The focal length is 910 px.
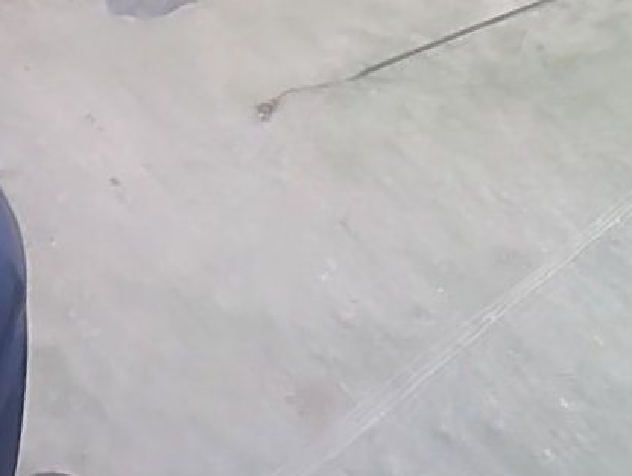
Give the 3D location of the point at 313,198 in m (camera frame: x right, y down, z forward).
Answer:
(-0.002, -0.040, 0.924)

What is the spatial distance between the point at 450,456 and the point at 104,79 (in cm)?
62.7

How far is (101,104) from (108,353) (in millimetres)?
364

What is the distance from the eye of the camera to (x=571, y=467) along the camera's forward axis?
712mm

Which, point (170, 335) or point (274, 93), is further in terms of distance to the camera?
point (274, 93)

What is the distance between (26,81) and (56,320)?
0.384 metres

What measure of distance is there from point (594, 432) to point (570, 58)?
46.3cm

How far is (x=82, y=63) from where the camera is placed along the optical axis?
3.673 feet

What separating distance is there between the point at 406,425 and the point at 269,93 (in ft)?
1.477

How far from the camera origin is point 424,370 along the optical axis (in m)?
0.782

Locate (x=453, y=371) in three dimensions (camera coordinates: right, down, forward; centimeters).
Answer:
(11.8, 11.5, 77.7)

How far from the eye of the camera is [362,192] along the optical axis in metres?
0.921

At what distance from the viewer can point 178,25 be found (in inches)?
44.54

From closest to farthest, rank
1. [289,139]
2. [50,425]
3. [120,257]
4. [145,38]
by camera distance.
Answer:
[50,425]
[120,257]
[289,139]
[145,38]

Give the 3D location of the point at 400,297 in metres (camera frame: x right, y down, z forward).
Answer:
(0.077, 0.054, 0.833)

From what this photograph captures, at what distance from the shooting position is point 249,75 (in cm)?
106.3

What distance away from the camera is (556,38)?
105.1 centimetres

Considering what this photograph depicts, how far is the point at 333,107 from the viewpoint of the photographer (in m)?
1.003

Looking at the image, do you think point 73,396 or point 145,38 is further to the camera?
point 145,38

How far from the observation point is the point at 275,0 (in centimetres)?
114.6

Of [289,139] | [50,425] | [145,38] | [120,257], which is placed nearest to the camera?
[50,425]

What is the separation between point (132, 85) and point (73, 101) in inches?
2.78
